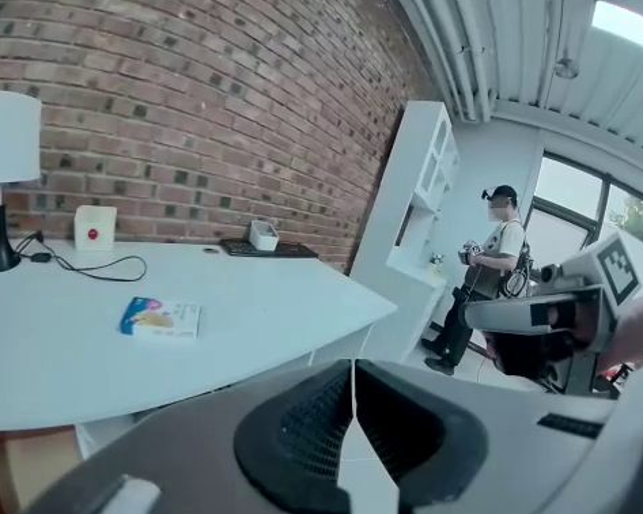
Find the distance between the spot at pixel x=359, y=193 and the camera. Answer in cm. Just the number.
133.5
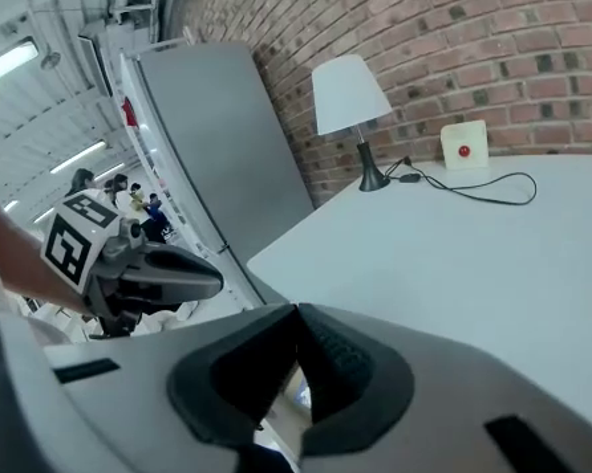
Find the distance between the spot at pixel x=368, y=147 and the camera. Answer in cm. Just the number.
51.9
